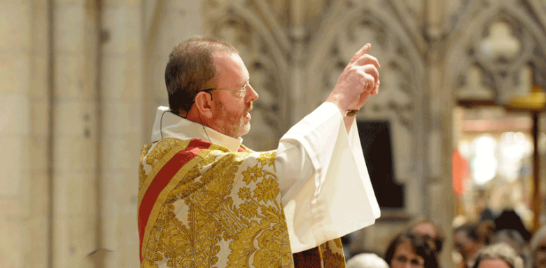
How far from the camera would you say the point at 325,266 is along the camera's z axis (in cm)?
299

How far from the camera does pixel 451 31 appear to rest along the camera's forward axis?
29.4ft

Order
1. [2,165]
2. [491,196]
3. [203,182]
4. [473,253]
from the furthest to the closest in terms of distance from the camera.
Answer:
[491,196]
[473,253]
[2,165]
[203,182]

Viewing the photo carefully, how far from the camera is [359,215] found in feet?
8.84

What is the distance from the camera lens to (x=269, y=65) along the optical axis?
883cm

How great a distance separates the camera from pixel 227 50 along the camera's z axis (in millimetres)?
2711

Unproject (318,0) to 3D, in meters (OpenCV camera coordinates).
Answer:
(0.36, -1.06, 8.90)

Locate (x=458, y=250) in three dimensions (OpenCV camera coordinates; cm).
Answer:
(139, 87, 845)

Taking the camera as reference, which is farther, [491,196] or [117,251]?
[491,196]

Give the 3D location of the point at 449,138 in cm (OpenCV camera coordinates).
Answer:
(141, 4, 893)

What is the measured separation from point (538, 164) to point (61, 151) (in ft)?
20.5

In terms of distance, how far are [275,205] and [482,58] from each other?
22.5 feet

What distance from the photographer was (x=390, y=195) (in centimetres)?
902

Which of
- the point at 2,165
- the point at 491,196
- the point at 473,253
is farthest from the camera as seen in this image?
the point at 491,196

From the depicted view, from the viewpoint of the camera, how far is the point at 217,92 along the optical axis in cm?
267

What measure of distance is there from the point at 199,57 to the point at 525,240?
6.43 m

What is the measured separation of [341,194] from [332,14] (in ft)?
20.4

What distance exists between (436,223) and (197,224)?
5968 mm

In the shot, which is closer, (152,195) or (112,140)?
(152,195)

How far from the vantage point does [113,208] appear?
6.96 meters

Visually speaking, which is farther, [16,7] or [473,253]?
[473,253]

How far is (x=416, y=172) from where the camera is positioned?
8992mm

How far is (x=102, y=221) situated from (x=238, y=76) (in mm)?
4406
